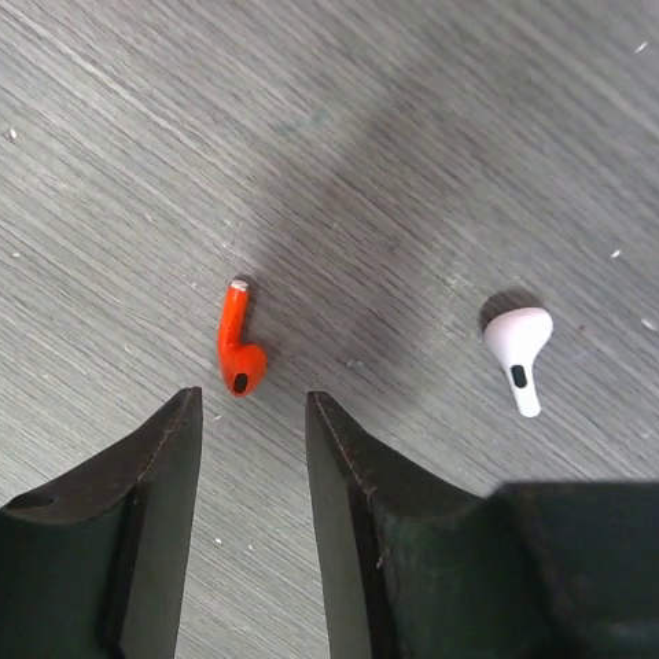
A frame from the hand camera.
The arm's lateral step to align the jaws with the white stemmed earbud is 6.7 cm to the right.
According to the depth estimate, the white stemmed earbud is 13.6 cm from the camera.
